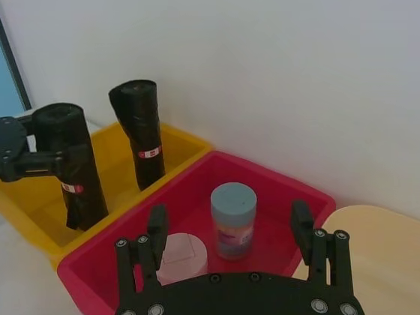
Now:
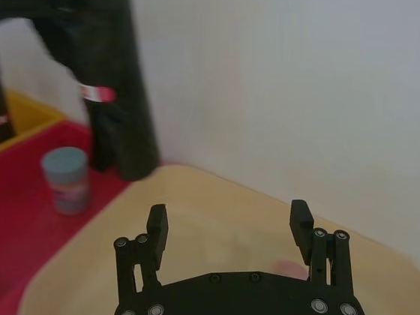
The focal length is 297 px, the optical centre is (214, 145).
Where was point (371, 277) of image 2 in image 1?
out of view
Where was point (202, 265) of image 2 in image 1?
out of view
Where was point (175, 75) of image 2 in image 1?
[373, 92]
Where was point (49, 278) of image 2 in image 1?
out of view
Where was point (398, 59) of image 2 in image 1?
out of view
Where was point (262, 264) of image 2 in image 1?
out of view
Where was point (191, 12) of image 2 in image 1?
[416, 7]
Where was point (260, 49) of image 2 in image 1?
out of view
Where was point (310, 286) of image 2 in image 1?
on the gripper
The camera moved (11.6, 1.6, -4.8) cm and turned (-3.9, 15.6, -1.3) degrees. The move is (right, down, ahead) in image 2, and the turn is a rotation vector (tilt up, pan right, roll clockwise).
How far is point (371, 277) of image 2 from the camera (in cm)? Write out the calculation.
In image 1: out of view, so can't triangulate
Depth by eye ~ 34.0 cm
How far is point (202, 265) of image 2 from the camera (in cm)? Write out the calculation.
In image 1: out of view, so can't triangulate
Depth by eye ~ 36.4 cm
